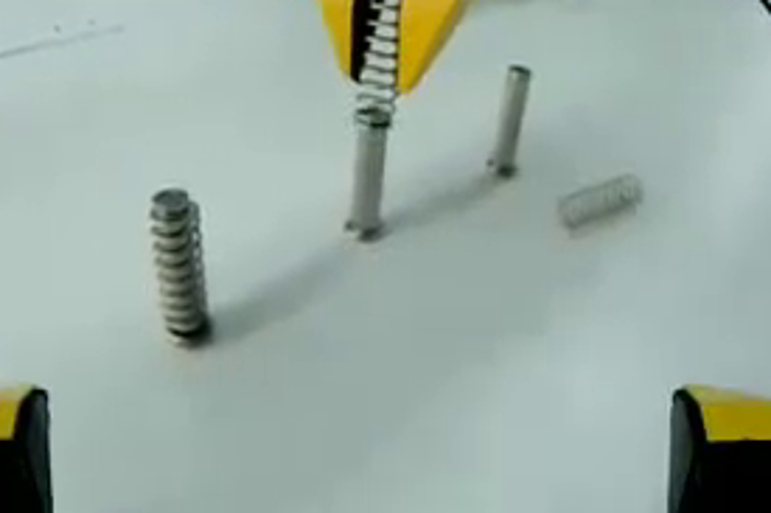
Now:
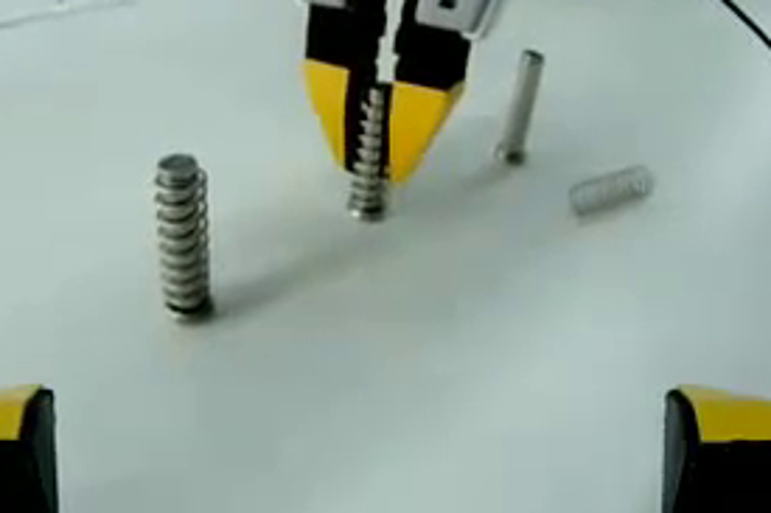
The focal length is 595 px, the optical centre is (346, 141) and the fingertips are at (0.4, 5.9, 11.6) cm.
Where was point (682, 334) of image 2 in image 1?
[675, 341]
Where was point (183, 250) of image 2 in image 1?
[180, 278]
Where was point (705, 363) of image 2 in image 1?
[698, 369]
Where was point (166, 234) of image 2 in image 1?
[163, 263]
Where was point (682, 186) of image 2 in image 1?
[675, 191]
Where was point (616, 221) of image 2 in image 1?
[607, 231]
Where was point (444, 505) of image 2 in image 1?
out of view
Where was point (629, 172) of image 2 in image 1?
[619, 181]
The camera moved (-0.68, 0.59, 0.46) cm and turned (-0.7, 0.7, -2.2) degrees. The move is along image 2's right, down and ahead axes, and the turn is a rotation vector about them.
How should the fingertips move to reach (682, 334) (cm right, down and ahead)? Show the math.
Match in image 1: (675, 341)
Lens distortion: too large to triangulate
Estimated depth ~ 19.3 cm
Right of the camera ~ 12.9 cm
Down from the camera ~ 7.4 cm
From the fingertips = (right, down, depth) - fingertips = (12.9, 7.4, 19.3) - (0.4, 5.9, 11.6) = (12.5, 1.5, 7.7) cm
Between the fingers? no
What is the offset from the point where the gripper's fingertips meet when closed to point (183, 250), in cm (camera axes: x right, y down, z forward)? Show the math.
Match in image 1: (180, 278)
Lens distortion: too large to triangulate
Estimated depth ~ 17.2 cm
Right of the camera ~ -4.9 cm
Down from the camera ~ 3.3 cm
From the fingertips = (right, down, depth) - fingertips = (-4.9, 3.3, 17.2) - (0.4, 5.9, 11.6) = (-5.3, -2.6, 5.6) cm
Between the fingers? no
